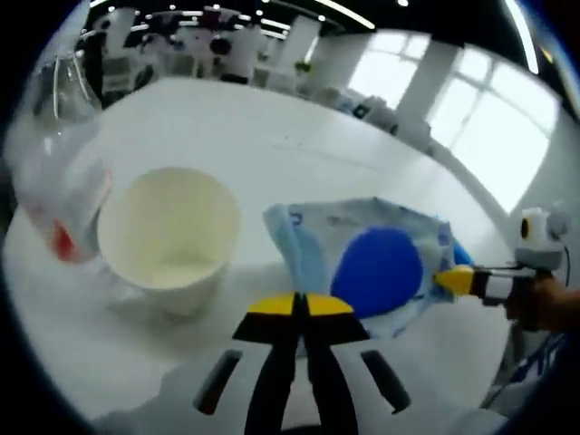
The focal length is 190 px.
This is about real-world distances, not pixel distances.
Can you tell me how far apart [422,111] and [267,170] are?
299.2 cm

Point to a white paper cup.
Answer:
(169, 236)

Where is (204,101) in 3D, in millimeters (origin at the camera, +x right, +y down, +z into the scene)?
(-253, -306, 416)

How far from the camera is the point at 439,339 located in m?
0.149

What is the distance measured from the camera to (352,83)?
3.440 meters

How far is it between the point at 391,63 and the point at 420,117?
1437mm

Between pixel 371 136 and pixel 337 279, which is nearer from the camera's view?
pixel 337 279

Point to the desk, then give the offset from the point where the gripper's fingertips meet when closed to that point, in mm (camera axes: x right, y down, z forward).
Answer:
(271,136), offset (-49, -204, 236)

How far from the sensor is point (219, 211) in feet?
0.299

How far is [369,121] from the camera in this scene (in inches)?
77.12

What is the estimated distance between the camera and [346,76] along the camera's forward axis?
357.9 centimetres

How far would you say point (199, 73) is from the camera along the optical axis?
4.664 ft

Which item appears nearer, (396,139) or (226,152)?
(226,152)

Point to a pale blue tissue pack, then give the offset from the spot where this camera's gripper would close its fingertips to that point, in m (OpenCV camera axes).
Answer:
(362, 264), offset (0.052, -0.011, 0.015)

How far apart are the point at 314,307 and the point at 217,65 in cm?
280.6

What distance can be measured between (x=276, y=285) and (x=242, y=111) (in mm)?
434

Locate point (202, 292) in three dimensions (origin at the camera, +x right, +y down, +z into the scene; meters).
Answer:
(-0.050, 0.041, 0.087)

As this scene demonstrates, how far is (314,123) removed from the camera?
0.545 metres

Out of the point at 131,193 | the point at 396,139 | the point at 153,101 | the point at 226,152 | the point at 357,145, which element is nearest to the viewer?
the point at 131,193

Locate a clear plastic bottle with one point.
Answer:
(56, 172)

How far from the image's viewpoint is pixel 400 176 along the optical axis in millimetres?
500
